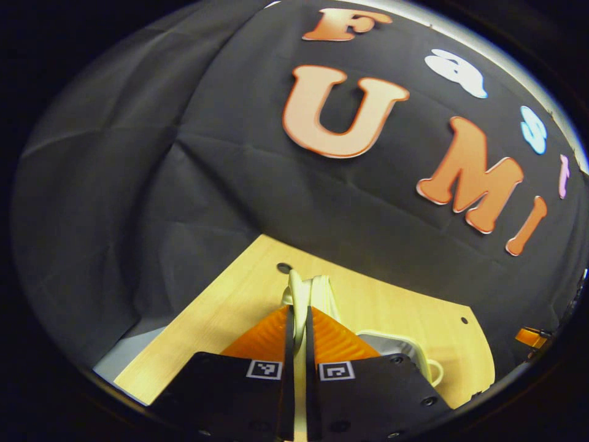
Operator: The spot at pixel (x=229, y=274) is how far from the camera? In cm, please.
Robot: 50.5 centimetres
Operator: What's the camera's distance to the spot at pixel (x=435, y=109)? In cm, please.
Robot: 36.5 centimetres
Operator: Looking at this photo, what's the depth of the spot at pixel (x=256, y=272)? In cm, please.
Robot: 55.5 centimetres
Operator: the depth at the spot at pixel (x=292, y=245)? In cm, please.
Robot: 74.1 centimetres
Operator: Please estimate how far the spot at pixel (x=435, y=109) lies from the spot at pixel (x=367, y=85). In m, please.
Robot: 0.214 metres
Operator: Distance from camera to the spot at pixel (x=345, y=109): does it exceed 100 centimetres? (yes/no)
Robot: no
